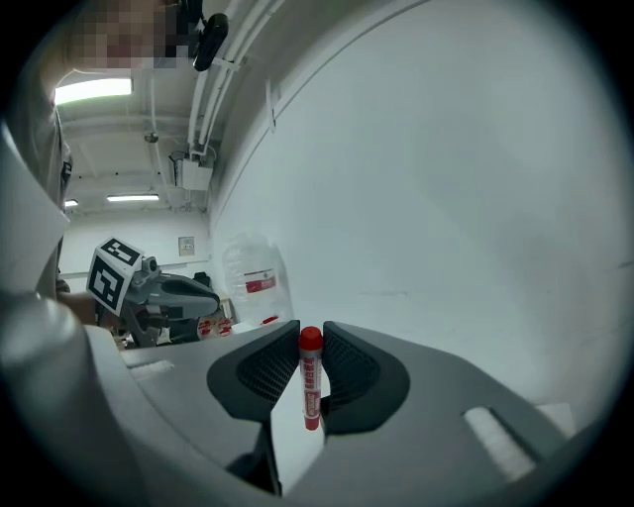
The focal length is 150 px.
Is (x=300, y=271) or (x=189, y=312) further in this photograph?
(x=300, y=271)

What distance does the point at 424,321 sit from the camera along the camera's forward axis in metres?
0.320

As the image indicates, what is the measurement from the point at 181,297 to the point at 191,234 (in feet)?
15.935

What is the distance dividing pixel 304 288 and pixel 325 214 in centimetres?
35.1

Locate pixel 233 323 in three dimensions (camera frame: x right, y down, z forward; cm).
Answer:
(-106.4, 91.2, 166.2)

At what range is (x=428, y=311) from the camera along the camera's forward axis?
0.314 metres

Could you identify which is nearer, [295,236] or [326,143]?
[326,143]

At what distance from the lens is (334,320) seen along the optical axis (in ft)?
1.834

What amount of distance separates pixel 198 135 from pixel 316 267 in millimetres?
2126

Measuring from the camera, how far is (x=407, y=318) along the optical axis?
1.164 ft

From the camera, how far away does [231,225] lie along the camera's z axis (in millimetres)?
1634

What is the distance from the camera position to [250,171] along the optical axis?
110.5cm

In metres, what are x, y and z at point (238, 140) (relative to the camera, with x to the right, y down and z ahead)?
(-0.931, -1.333, 1.412)

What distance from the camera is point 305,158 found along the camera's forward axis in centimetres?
60.3

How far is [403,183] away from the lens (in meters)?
0.337

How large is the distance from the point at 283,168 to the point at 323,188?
342 millimetres

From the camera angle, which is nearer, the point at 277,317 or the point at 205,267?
the point at 277,317
